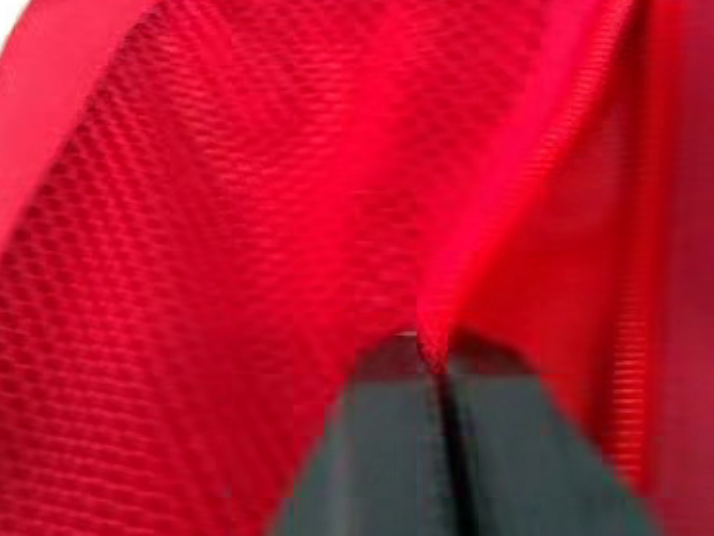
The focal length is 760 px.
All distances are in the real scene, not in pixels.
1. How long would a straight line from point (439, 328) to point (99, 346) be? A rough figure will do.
From point (439, 328) to point (99, 346) it is 0.06 m.
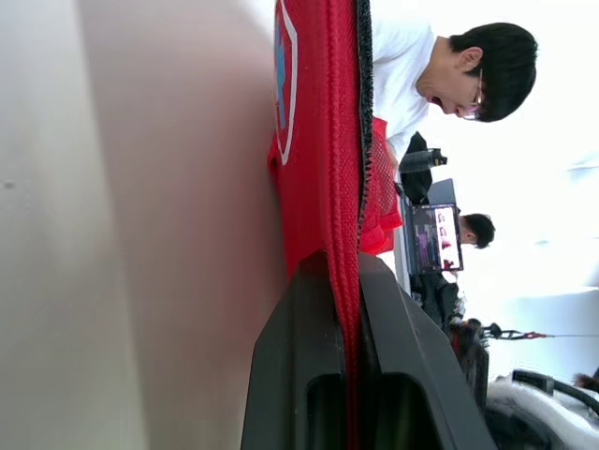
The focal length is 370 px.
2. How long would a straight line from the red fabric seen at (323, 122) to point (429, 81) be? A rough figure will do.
From the red fabric seen at (323, 122) to point (429, 81) it is 0.99 m.
